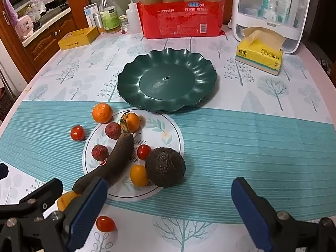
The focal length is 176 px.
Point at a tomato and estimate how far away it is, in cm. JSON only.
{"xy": [105, 224], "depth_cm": 22.8}
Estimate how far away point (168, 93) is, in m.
0.39
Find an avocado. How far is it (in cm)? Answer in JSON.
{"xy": [165, 167], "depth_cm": 24.3}
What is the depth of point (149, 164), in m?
0.26
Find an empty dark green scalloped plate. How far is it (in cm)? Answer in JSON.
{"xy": [167, 81], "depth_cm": 41.4}
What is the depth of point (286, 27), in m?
0.39
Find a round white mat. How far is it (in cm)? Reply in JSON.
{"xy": [166, 131], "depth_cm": 33.9}
